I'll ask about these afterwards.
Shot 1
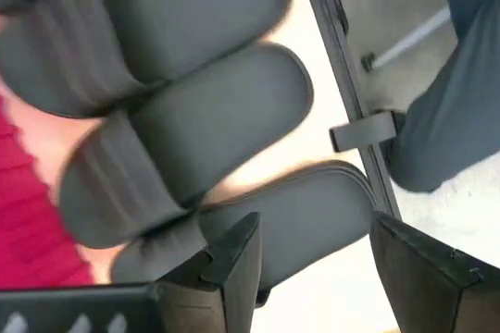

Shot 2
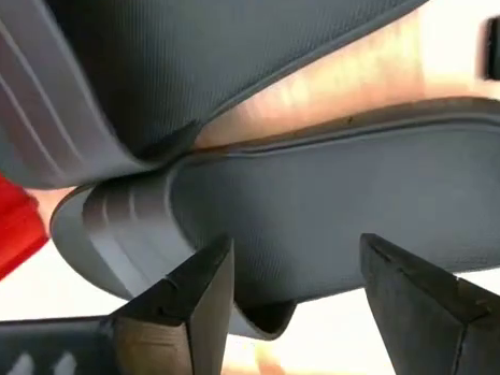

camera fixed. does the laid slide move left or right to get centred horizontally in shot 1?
Right.
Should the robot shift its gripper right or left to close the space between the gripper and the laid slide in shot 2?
Right.
